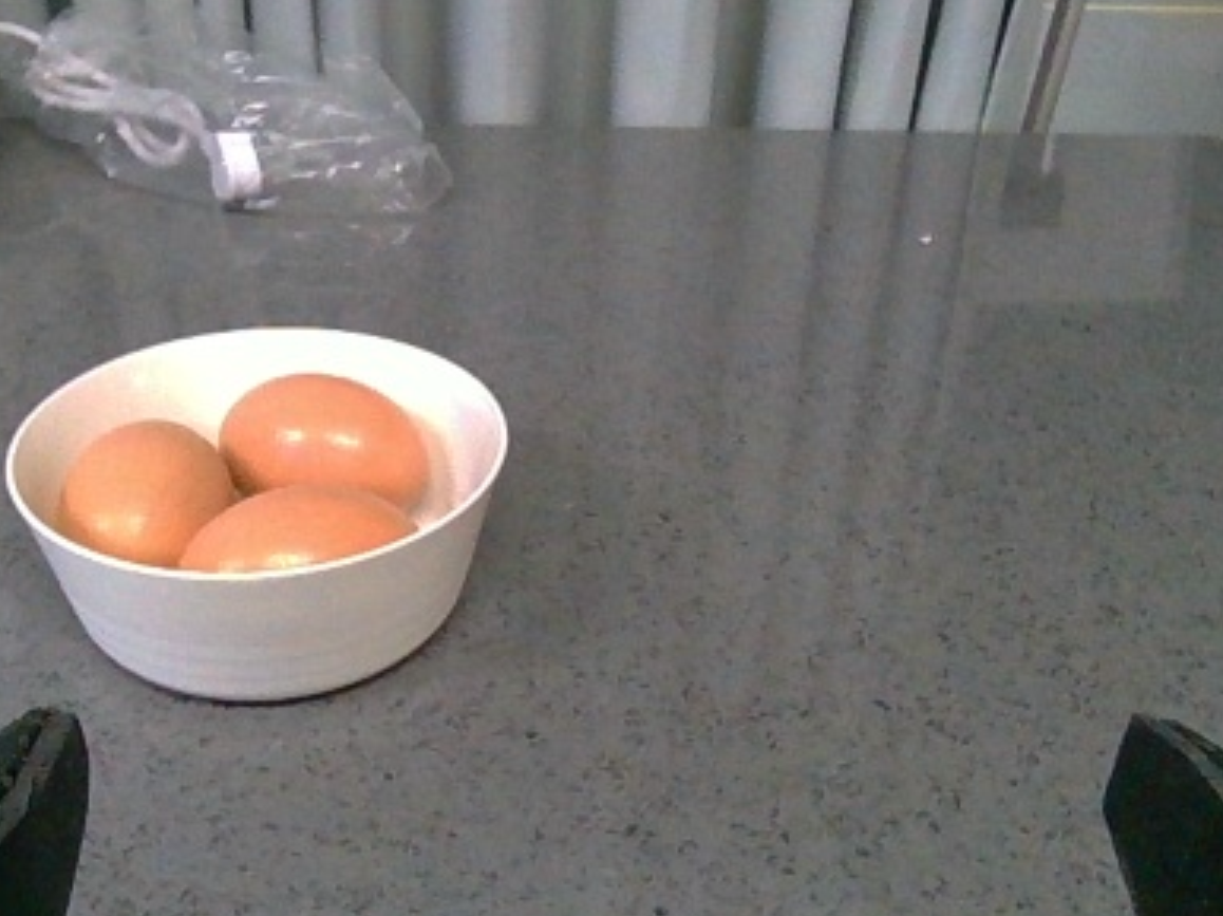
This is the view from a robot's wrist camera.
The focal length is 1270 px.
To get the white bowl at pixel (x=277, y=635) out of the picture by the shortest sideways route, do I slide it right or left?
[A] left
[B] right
[A] left
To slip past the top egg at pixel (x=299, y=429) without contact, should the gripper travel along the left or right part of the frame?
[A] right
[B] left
[A] right
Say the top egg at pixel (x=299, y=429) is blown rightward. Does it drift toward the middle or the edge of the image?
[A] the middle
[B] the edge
[A] the middle
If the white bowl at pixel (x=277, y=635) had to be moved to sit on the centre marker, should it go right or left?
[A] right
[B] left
[A] right
